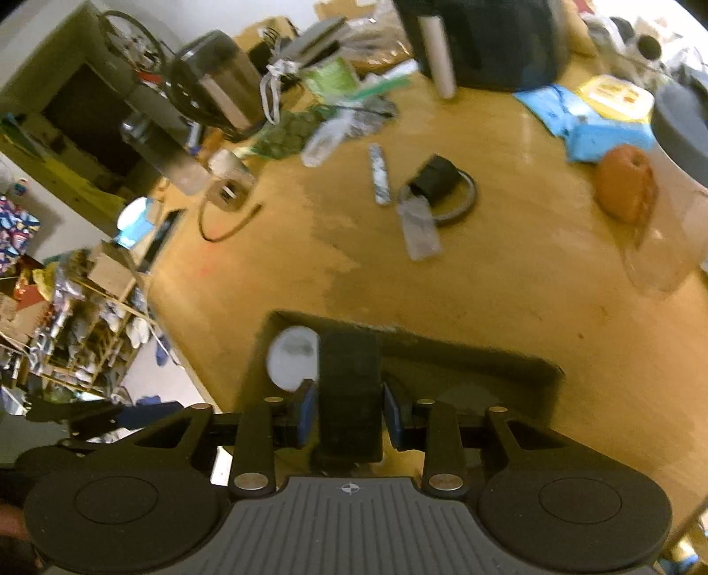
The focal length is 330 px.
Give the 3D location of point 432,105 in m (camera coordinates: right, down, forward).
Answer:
(0.127, -0.315, 0.436)

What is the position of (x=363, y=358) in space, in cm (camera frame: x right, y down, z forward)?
(0.5, 2.0, 12.9)

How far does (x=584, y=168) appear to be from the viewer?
0.936ft

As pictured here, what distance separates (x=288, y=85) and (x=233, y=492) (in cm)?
89.2

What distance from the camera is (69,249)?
1.42 m

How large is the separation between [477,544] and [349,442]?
89mm

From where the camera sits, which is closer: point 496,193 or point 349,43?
point 496,193

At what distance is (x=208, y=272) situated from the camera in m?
0.48

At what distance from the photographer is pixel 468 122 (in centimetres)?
38.8

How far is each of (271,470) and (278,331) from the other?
0.758ft

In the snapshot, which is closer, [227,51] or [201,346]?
[201,346]

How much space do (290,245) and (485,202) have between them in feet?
0.81

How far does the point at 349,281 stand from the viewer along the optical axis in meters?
0.36

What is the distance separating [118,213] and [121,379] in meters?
1.38

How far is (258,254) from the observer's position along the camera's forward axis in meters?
0.44

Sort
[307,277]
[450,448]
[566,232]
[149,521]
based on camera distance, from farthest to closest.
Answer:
1. [307,277]
2. [566,232]
3. [450,448]
4. [149,521]

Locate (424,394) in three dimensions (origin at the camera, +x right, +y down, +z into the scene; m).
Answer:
(0.061, 0.072, 0.264)

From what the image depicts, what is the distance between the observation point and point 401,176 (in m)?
0.39

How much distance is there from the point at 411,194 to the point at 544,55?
313mm

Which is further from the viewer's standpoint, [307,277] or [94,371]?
[94,371]

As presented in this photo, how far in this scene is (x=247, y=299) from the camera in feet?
1.36

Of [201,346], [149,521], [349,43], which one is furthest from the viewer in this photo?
[349,43]

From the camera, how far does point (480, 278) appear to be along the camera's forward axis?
293 mm
